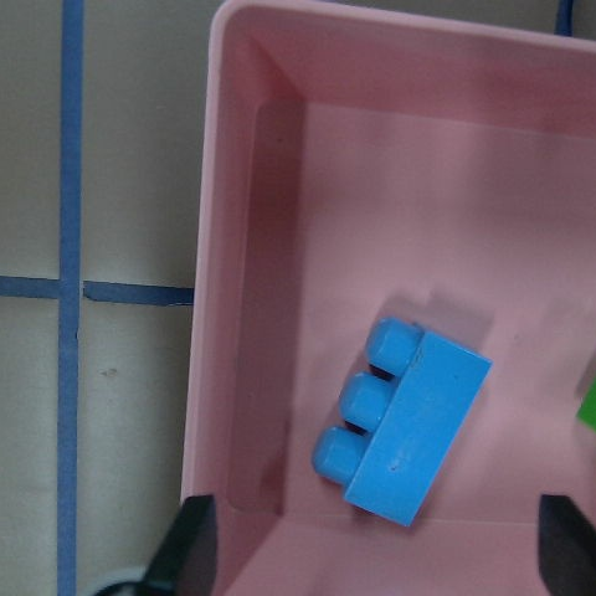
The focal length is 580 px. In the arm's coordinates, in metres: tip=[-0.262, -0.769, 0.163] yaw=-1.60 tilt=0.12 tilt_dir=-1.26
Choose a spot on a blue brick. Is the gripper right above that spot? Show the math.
Blue brick: at (407, 416)
Going straight down, the gripper lands at: (331, 386)
Error right in the image ≈ 0.035 m
Error up in the image ≈ -0.010 m
Image right, in the arm's axes = (cos(yaw), sin(yaw)) = (cos(-1.60), sin(-1.60)) = (-0.029, -1.000)
Image up, in the arm's axes = (-sin(yaw), cos(yaw)) = (1.000, -0.029)
Move = error right × image right + error up × image up = 0.035 × (-0.029, -1.000) + (-0.010) × (1.000, -0.029) = (-0.011, -0.035) m
Goal = tip + move = (-0.262, -0.769) + (-0.011, -0.035) = (-0.273, -0.804) m
Length of the move = √((-0.011)² + (-0.035)²) = 0.037 m
Lined up (within 0.02 m)? 0.037 ≥ 0.02, so no
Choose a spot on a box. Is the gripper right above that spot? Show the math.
Box: at (513, 191)
Going straight down, the gripper lands at: (331, 386)
Error right in the image ≈ 0.100 m
Error up in the image ≈ 0.102 m
Image right, in the arm's axes = (cos(yaw), sin(yaw)) = (cos(-1.60), sin(-1.60)) = (-0.029, -1.000)
Image up, in the arm's axes = (-sin(yaw), cos(yaw)) = (1.000, -0.029)
Move = error right × image right + error up × image up = 0.100 × (-0.029, -1.000) + 0.102 × (1.000, -0.029) = (0.099, -0.103) m
Goal = tip + move = (-0.262, -0.769) + (0.099, -0.103) = (-0.163, -0.872) m
Length of the move = √(0.099² + (-0.103)²) = 0.143 m
Lined up (within 0.02 m)? 0.143 ≥ 0.02, so no
